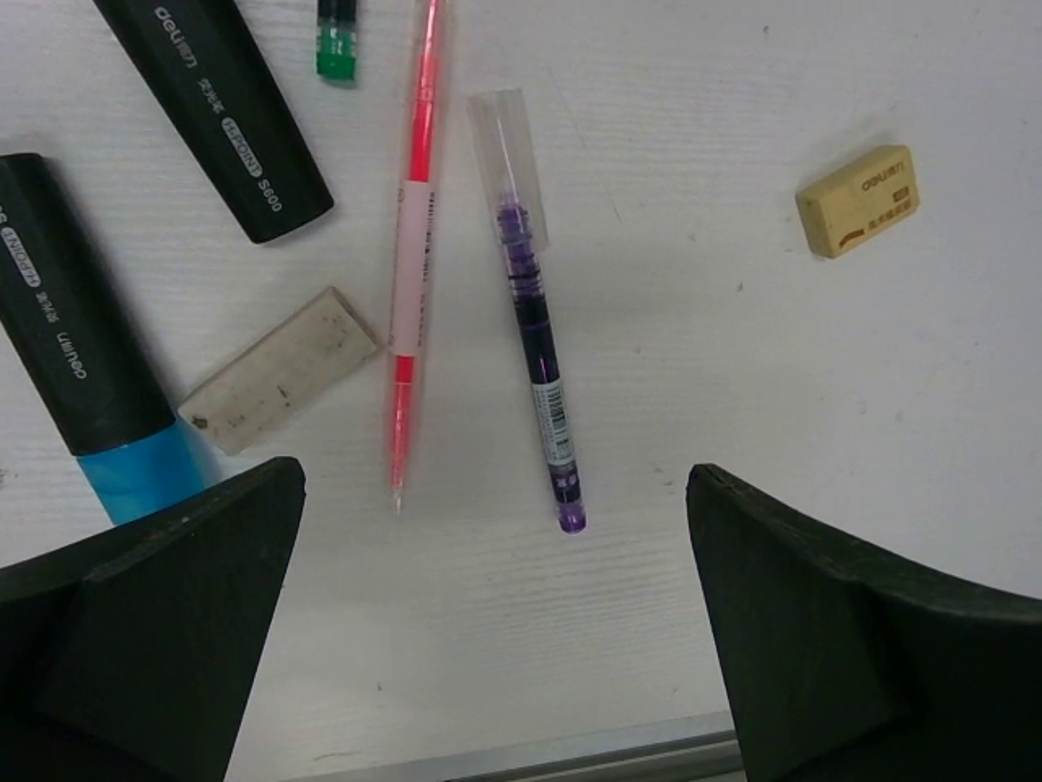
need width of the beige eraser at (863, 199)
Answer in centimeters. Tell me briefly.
My estimate is 2.2 centimeters.
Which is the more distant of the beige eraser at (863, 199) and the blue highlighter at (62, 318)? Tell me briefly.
The beige eraser, it's more distant.
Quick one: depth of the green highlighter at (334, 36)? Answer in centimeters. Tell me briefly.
It's about 15.1 centimeters away.
